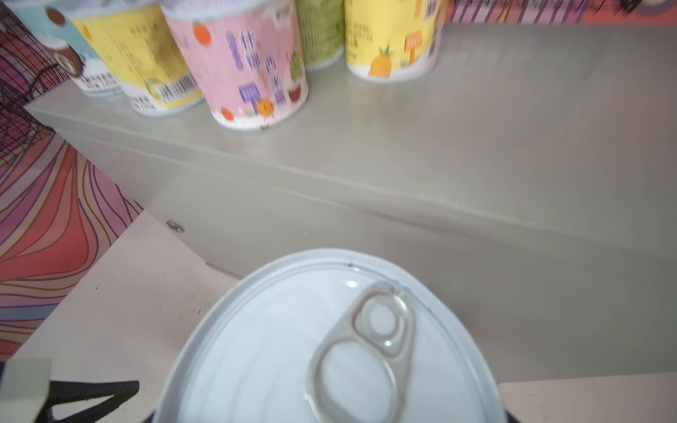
Measure the surface at [519, 158] to the surface at [414, 120], straight line. Answer in cm. Answer: Around 5.9 cm
How far is the surface at [557, 238] away from the surface at [243, 158]? Answer in cm. Answer: Around 16.4 cm
Need depth of the surface at [189, 48] from the camera. Answer in cm. Answer: Around 13.2 cm
